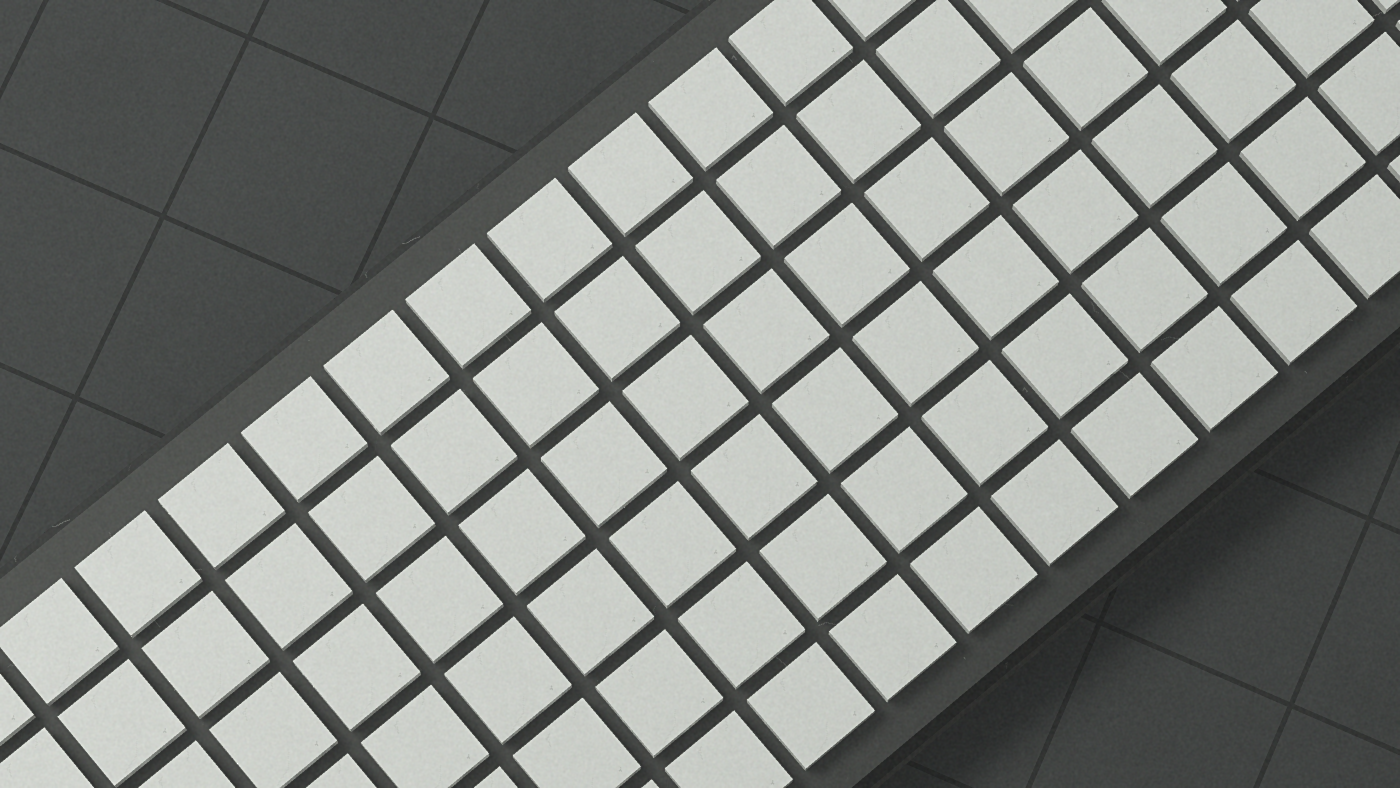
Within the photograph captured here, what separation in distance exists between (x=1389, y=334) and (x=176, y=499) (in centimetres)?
22.0

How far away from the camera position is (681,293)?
36.71 inches

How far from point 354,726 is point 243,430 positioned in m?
0.057

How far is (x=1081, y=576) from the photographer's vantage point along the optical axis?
0.925 m

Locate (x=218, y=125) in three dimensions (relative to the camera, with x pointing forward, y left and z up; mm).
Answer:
(956, 89, 49)

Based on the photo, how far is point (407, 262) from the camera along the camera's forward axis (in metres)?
0.936

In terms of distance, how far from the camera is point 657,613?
0.923 meters

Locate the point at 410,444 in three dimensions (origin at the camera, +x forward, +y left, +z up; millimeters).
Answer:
(926, 52, -9)

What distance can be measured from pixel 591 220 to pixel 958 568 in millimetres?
91

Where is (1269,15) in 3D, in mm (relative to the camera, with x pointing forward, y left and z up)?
(944, -104, 69)

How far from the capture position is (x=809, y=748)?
3.001 feet

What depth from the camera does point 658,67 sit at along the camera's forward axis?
0.945 metres

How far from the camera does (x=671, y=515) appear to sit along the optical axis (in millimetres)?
924

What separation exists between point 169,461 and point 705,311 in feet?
0.327

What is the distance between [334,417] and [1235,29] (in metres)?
0.178

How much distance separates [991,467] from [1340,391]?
0.214ft

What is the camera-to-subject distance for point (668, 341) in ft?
3.063

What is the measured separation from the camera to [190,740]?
0.918 meters
